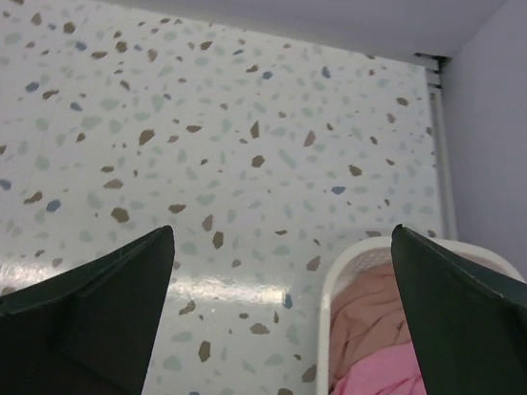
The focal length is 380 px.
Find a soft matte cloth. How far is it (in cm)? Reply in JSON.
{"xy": [367, 315], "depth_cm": 39.5}
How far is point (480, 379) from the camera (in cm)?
8.3
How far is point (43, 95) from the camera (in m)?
0.45
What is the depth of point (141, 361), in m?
0.12
